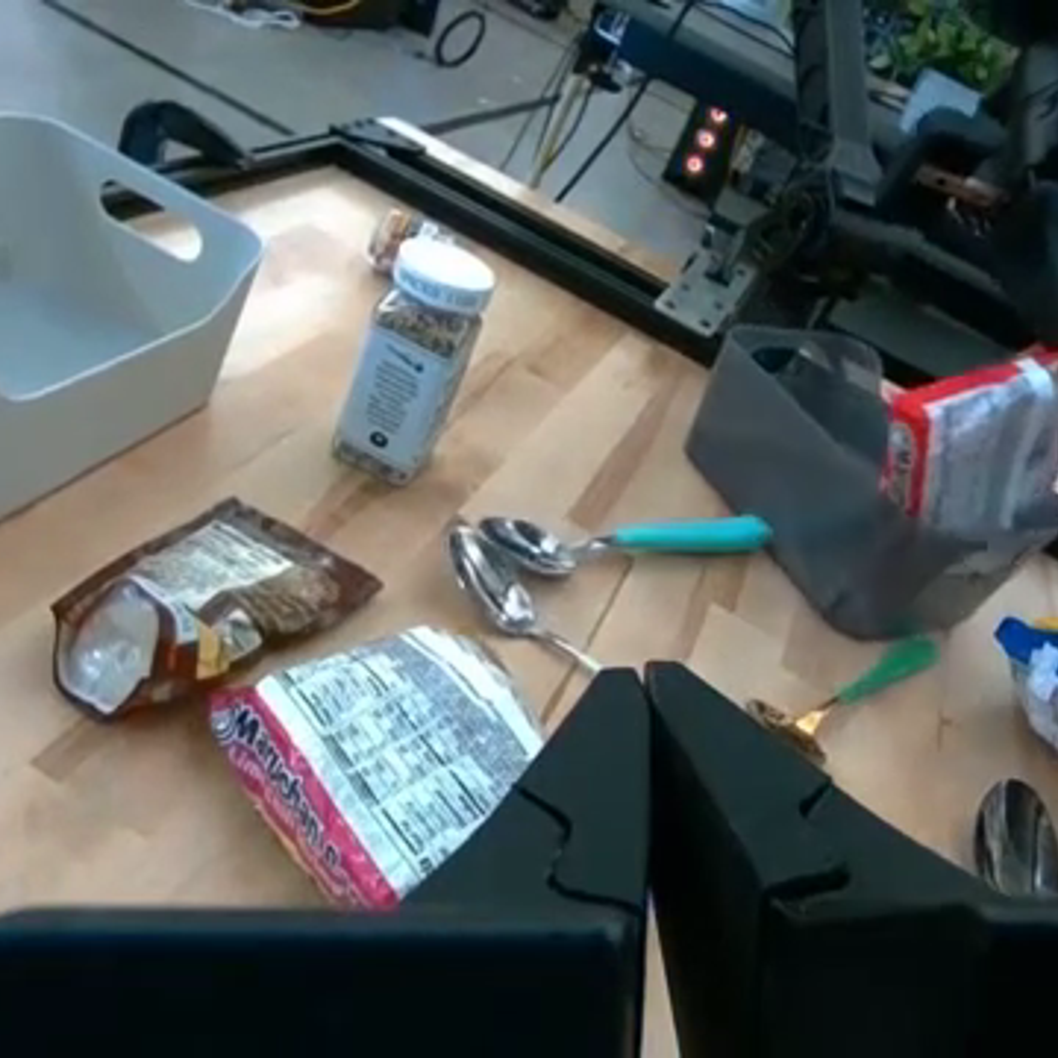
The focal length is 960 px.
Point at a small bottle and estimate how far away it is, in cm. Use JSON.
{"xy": [427, 318], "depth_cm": 41.1}
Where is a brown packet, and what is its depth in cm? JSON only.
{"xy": [224, 589], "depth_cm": 35.0}
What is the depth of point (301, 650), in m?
0.358
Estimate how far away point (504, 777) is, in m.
0.276
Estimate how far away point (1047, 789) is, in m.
0.475
